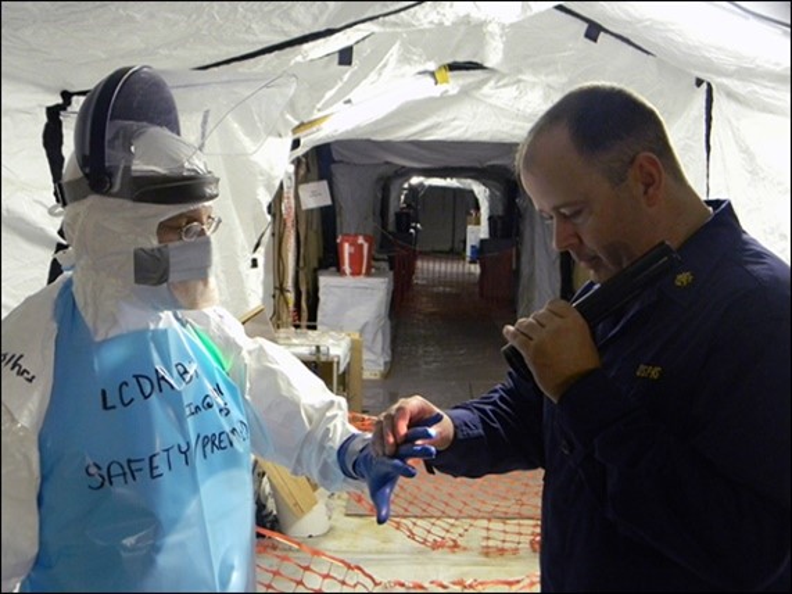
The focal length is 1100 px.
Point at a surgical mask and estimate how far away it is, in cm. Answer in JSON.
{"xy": [174, 262], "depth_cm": 159.1}
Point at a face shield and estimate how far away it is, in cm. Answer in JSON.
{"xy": [168, 131], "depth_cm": 168.3}
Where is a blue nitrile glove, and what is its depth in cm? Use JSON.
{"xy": [383, 465], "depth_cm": 184.3}
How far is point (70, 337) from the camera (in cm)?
164.9
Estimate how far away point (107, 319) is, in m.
1.663
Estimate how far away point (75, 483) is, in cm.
160.1
